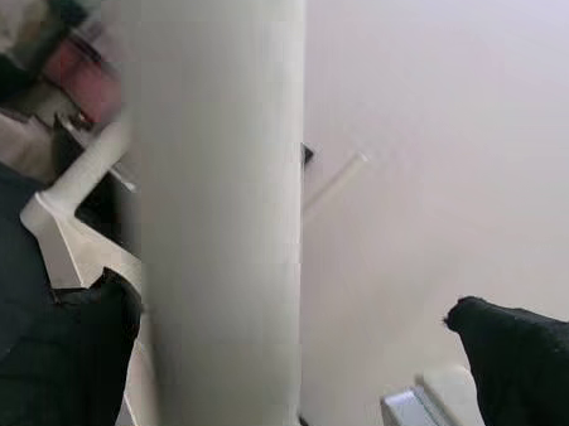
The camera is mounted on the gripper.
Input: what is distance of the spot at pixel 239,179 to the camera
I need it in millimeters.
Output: approx. 80 mm
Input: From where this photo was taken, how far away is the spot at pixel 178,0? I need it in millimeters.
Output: approx. 73 mm
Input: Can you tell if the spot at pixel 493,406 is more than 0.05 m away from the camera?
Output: yep
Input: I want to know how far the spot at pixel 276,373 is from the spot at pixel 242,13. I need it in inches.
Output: approx. 2.3 in
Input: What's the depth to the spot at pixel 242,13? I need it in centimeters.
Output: approx. 7.4 cm
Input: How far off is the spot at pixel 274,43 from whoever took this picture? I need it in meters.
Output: approx. 0.077 m
